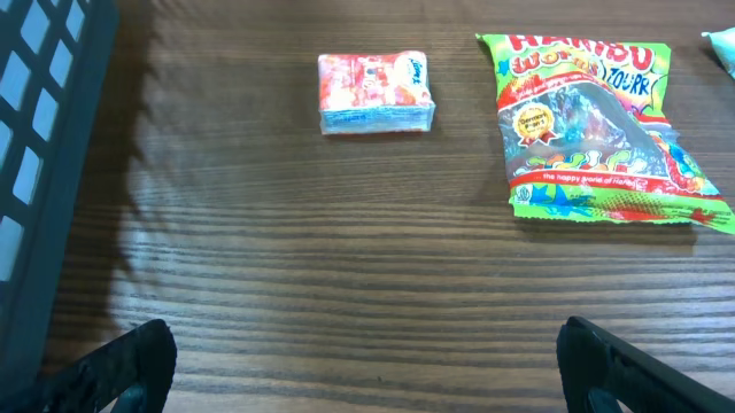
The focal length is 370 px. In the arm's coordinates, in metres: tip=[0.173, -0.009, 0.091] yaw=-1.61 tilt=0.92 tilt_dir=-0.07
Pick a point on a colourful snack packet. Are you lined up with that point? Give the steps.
Colourful snack packet: at (601, 168)
Going straight down, the gripper lands at: (357, 366)
Gap right in the image ≈ 0.137 m
Gap up in the image ≈ 0.104 m
Image right, in the arm's axes = (cos(yaw), sin(yaw)) = (cos(-1.61), sin(-1.61)) = (-0.039, -0.999)
Image up, in the arm's axes = (-sin(yaw), cos(yaw)) = (0.999, -0.039)
Move = gap right × image right + gap up × image up = 0.137 × (-0.039, -0.999) + 0.104 × (0.999, -0.039) = (0.099, -0.141) m
Target = tip + move = (0.173, -0.009) + (0.099, -0.141) = (0.272, -0.150) m
Distance to move = √(0.099² + (-0.141)²) = 0.172 m
Lined up (within 0.02 m)? 0.172 ≥ 0.02, so no
